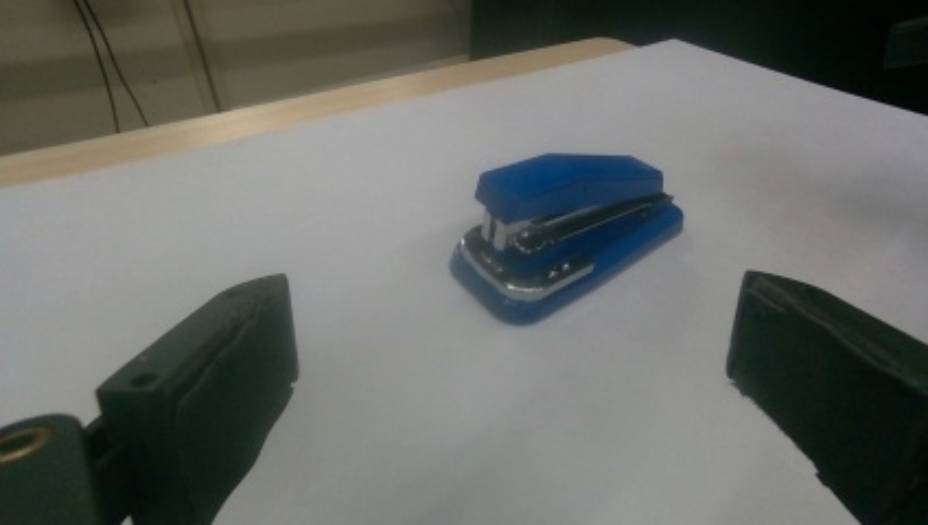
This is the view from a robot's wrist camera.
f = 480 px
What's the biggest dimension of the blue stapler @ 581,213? about 115 millimetres
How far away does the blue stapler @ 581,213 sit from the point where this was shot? about 230 millimetres
